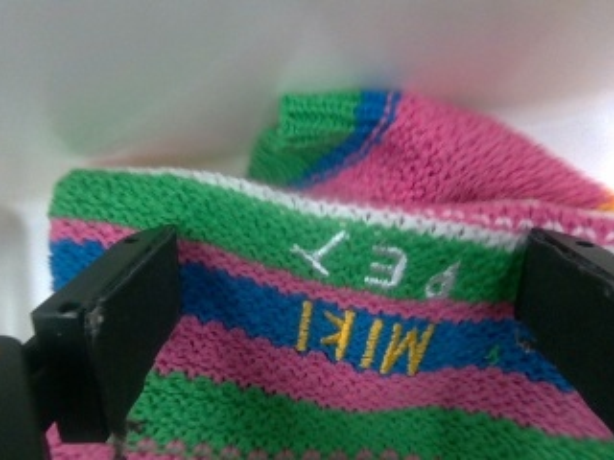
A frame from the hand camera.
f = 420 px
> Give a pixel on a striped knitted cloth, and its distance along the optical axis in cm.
x=361, y=384, 9 centimetres
